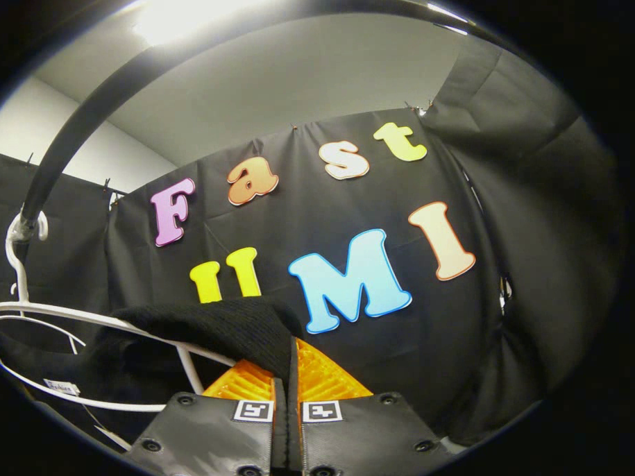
> How far back from the lens is pixel column 161, row 161? Answer in a sentence.
I'd say 2.07 metres.
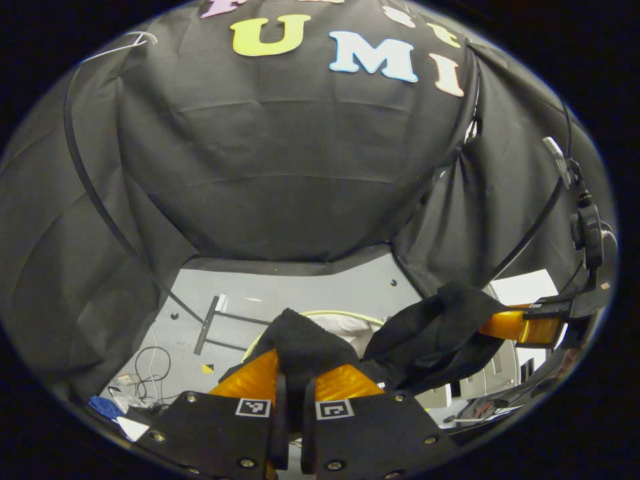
> How far back from the lens is pixel column 369, row 210? Answer in a sentence.
I'd say 0.77 metres.
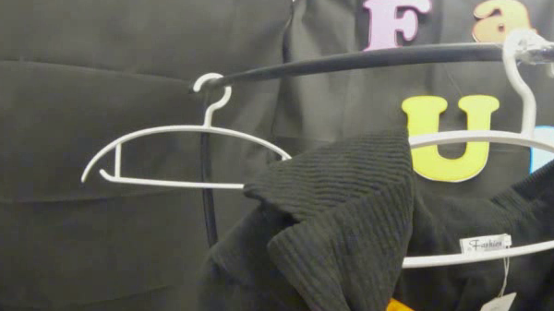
> How far back from the lens is pixel column 321, row 132? Answer in a sentence.
I'd say 1.10 metres.
